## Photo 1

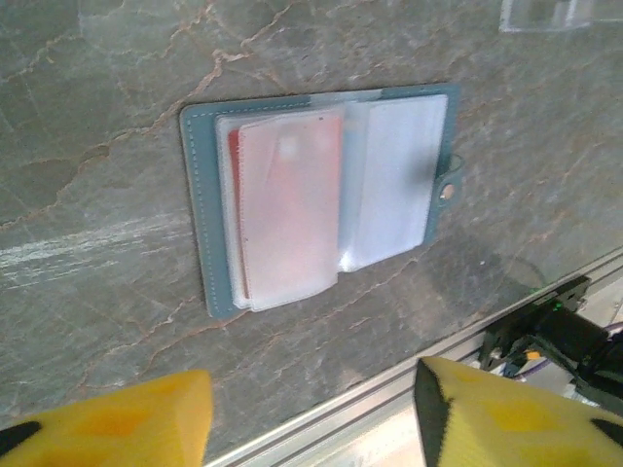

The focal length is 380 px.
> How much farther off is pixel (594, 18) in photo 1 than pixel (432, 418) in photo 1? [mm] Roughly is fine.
185 millimetres
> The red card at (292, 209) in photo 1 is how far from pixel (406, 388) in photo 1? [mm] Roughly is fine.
262 millimetres
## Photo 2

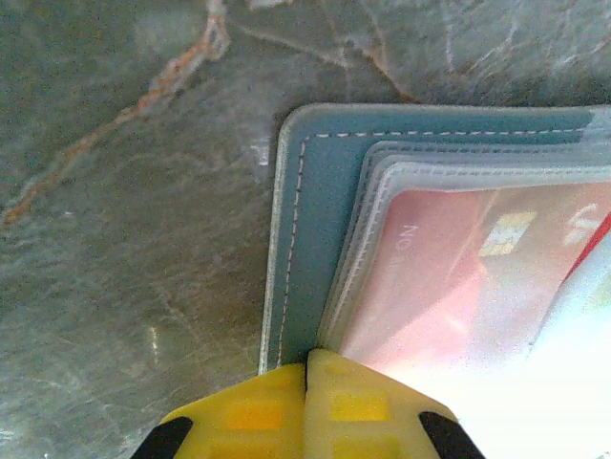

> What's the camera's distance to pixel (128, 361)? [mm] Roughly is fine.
70 millimetres
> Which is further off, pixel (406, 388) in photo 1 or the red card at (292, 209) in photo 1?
Pixel (406, 388) in photo 1
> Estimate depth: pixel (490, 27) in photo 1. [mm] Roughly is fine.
217 millimetres
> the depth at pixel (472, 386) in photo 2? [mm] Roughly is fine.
115 millimetres
